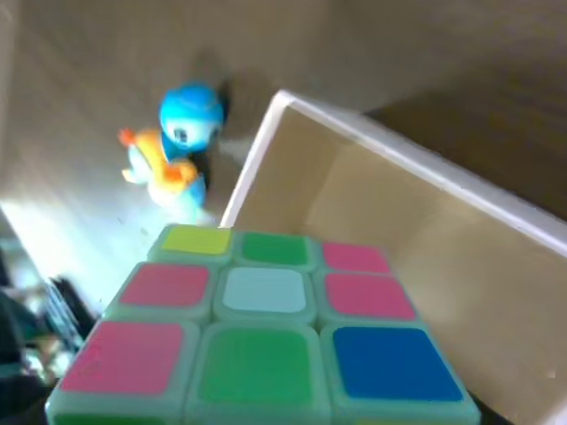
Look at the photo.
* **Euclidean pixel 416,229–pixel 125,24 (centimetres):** 42.2
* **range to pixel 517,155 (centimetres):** 24.1
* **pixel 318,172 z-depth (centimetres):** 29.7
